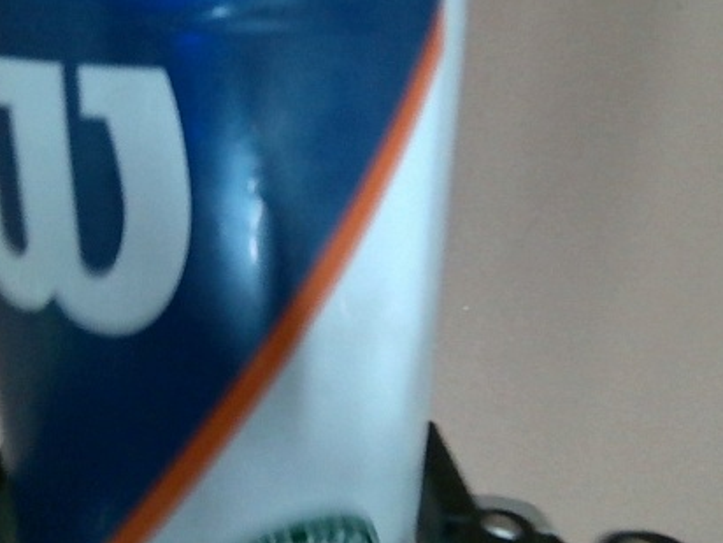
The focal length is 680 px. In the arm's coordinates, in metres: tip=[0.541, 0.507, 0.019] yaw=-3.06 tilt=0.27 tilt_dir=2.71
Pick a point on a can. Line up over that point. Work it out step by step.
Can: pixel (204, 36)
Where the gripper would land: (212, 395)
Offset right in the picture ≈ -0.012 m
Offset up in the picture ≈ 0.096 m
Picture right, in the arm's axes = (cos(yaw), sin(yaw)) = (cos(-3.06), sin(-3.06)) = (-0.997, -0.082)
Picture up, in the arm's axes = (-sin(yaw), cos(yaw)) = (0.082, -0.997)
Move = offset right × picture right + offset up × picture up = -0.012 × (-0.997, -0.082) + 0.096 × (0.082, -0.997) = (0.020, -0.095) m
New position = tip + move = (0.541, 0.507) + (0.020, -0.095) = (0.561, 0.412) m
Distance to move = √(0.020² + (-0.095)²) = 0.097 m
Lined up before moving (within 0.02 m)? 0.097 ≥ 0.02, so no
